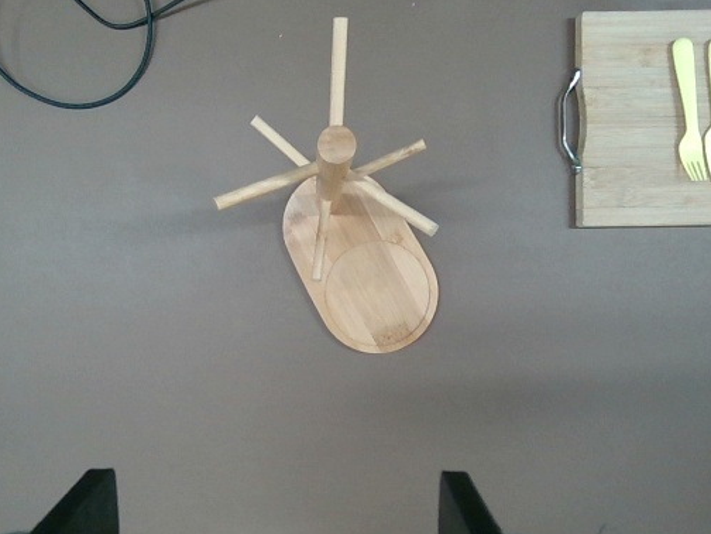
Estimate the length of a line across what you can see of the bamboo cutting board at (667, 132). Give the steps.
Real size ≈ 23.6 cm
Edge pixels: (667, 12), (667, 225)
Apparent size = 225 - 12 = 213 px
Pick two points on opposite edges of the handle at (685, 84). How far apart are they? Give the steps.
Real size ≈ 9.7 cm
Edge pixels: (681, 38), (689, 127)
Apparent size = √((689 - 681)² + (127 - 38)²) = 89 px
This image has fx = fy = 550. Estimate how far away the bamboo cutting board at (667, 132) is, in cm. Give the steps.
Depth = focal length × real size / apparent size = 550 × 23.6 / 213 = 60.9 cm
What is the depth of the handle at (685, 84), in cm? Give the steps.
Depth = focal length × real size / apparent size = 550 × 9.7 / 89 = 59.9 cm
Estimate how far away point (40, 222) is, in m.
0.626
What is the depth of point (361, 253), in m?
0.619
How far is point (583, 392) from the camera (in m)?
0.636
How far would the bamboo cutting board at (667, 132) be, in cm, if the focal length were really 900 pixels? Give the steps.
Depth = focal length × real size / apparent size = 900 × 23.6 / 213 = 99.7 cm
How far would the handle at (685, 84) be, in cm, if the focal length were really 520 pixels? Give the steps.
Depth = focal length × real size / apparent size = 520 × 9.7 / 89 = 56.7 cm
